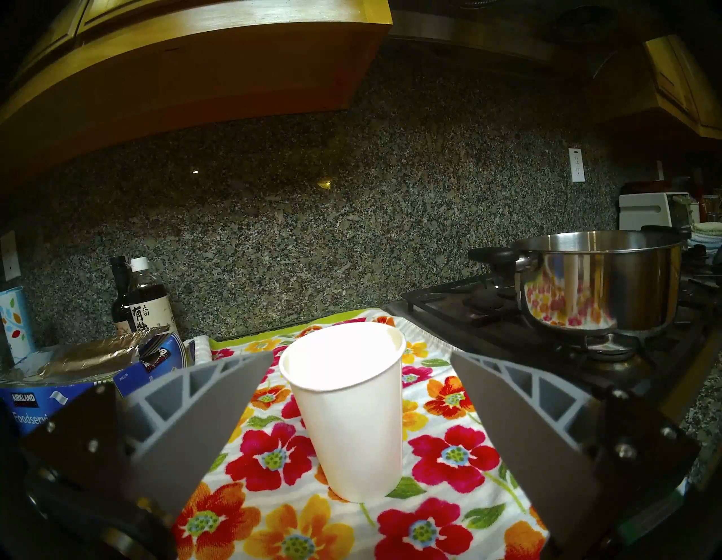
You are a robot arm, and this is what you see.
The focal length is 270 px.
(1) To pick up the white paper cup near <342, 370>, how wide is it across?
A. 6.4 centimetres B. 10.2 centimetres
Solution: A. 6.4 centimetres
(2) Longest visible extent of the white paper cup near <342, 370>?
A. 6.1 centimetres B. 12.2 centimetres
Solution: B. 12.2 centimetres
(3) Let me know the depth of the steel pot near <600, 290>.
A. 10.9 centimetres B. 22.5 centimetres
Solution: B. 22.5 centimetres
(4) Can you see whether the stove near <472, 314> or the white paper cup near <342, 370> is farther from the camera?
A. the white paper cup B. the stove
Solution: B. the stove
